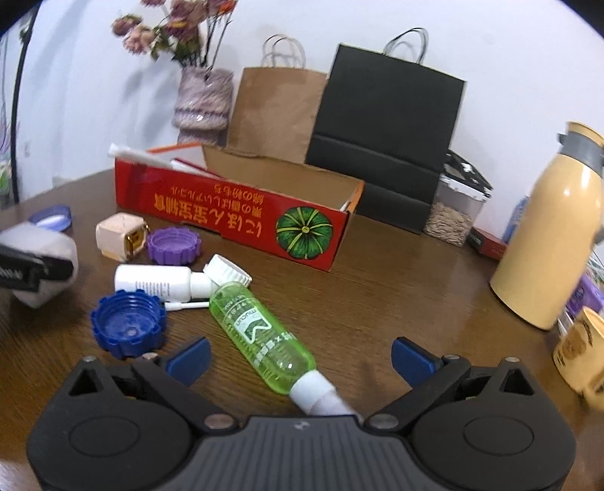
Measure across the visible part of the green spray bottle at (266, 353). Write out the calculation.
Actual span: about 3.1 cm
Endpoints: (252, 365), (292, 334)
Span in pixels = sqrt((292 - 252)^2 + (365 - 334)^2) = 51 px
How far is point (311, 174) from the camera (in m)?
0.474
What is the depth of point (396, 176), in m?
0.480
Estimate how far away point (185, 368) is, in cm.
10.0
